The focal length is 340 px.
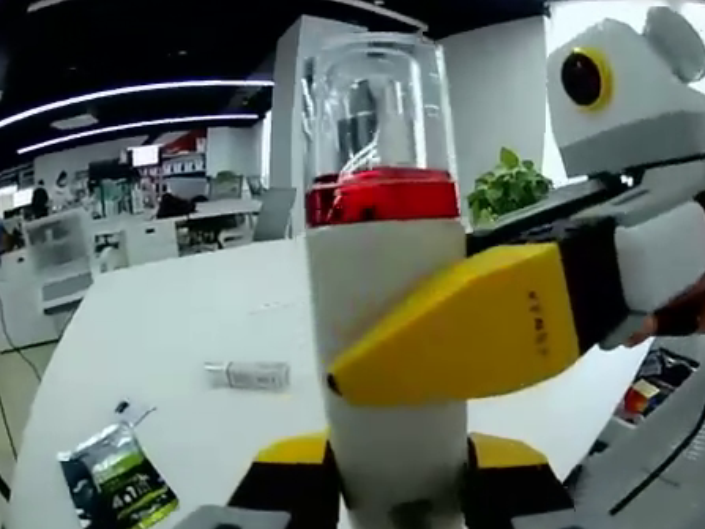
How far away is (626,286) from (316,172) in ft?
0.240

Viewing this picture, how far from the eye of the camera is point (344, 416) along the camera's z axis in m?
0.074

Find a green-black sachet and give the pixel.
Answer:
(117, 477)

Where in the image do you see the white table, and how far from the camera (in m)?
(161, 332), 0.541 m

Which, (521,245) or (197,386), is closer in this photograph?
(521,245)

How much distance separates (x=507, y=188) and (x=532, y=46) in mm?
2220

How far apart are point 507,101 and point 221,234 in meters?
2.751

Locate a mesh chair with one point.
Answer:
[682,488]

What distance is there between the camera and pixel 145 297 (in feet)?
2.314

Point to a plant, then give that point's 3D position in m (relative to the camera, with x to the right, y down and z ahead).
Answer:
(508, 187), at (0.498, -0.259, 0.976)

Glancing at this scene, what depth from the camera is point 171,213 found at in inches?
87.87

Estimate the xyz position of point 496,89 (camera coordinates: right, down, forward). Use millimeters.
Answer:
(1221, -1608, 2495)

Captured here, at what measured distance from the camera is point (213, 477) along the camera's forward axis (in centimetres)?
25.5

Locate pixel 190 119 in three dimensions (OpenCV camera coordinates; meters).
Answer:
(-2.752, -2.384, 4.660)

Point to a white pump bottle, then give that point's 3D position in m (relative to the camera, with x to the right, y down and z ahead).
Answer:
[385, 300], at (0.006, 0.007, 0.065)

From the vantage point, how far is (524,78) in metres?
2.234

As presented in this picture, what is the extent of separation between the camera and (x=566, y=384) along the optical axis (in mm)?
366

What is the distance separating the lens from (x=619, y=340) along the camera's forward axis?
0.068 meters

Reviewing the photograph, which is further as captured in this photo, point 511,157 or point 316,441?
point 511,157

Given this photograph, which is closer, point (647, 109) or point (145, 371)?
point (647, 109)

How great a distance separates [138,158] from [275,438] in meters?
5.105

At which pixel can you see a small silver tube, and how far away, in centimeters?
[248, 373], 39.3 centimeters

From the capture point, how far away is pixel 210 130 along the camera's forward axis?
16.013ft
